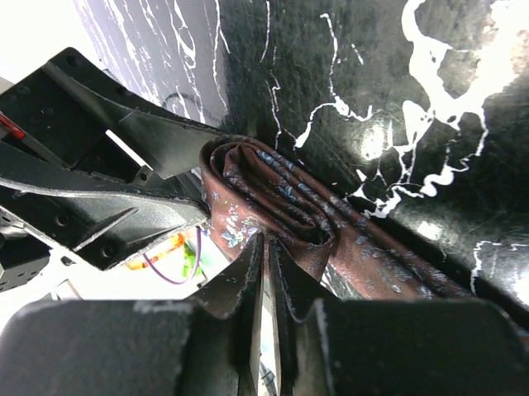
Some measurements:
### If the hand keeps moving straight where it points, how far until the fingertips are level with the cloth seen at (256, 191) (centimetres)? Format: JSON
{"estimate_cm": 1.9}

